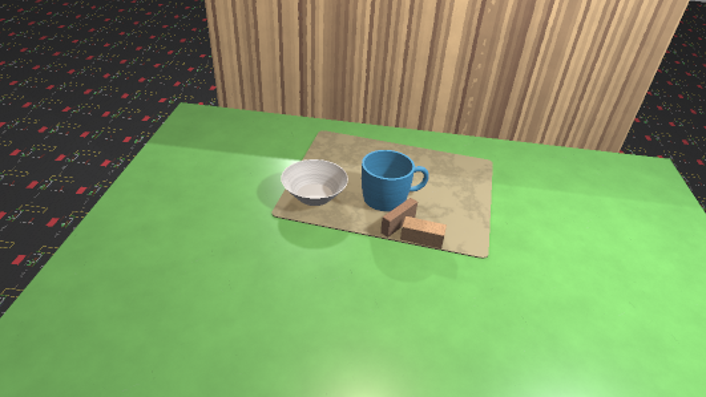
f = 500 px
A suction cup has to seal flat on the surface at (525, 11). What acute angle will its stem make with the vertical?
90°
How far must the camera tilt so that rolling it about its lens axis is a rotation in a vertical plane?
38°
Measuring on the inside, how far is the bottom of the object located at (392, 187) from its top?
0.067 meters
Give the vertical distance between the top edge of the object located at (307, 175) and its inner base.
0.036 meters
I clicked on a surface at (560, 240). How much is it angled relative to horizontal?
0°
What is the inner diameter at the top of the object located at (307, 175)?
0.114 meters
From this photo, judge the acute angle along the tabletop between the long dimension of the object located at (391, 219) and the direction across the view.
47°
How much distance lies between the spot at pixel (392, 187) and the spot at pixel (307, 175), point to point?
0.175 meters
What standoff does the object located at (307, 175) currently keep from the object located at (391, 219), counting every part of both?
0.091 meters
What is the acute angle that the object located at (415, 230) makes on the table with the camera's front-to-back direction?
77°
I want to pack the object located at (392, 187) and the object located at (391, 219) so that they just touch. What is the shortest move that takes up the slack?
0.013 meters
